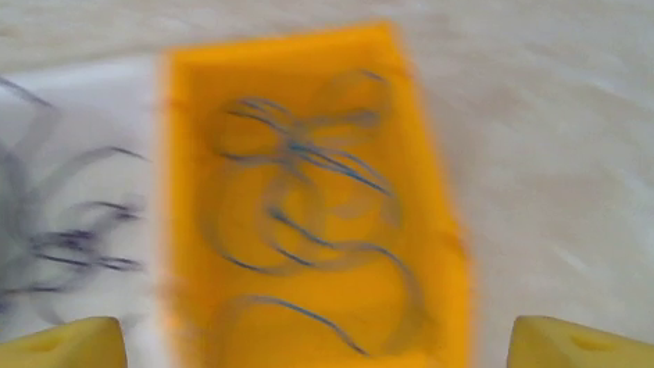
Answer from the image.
tool tip to the yellow bin near (186, 257) (centimeters) = 14.8
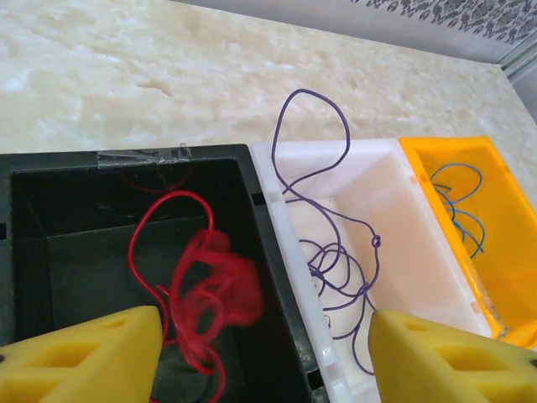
tool tip to the orange bin near (503, 218) (centimeters) = 28.4
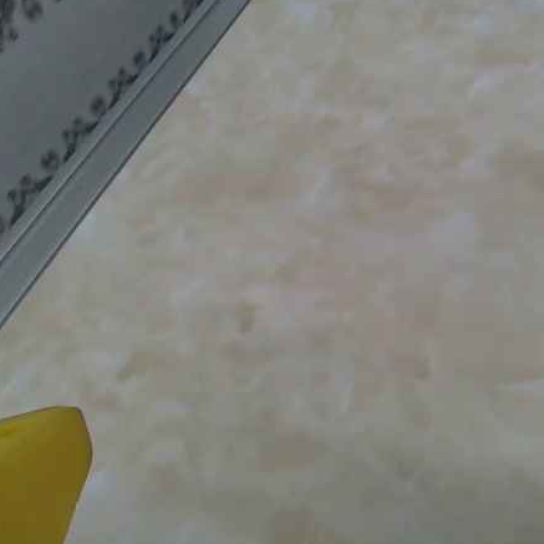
tool tip to the aluminium rail near (74, 191) (centimeters) = 27.0
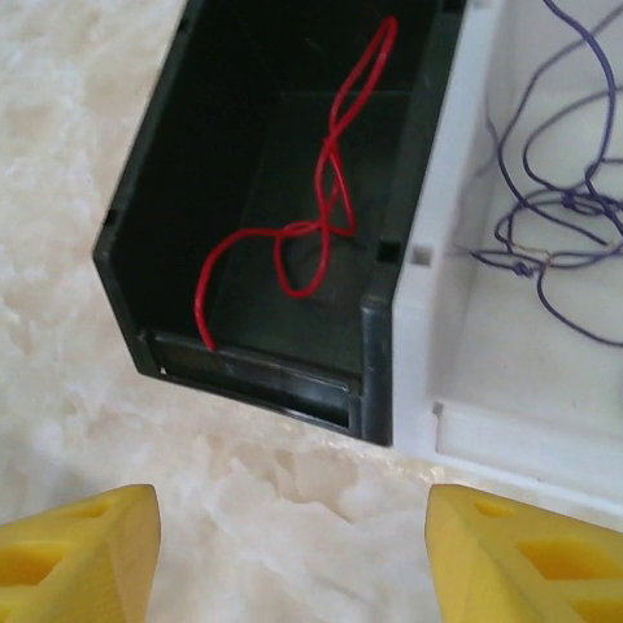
tool tip to the adjoining white bin near (523, 441) (centimeters) = 9.7
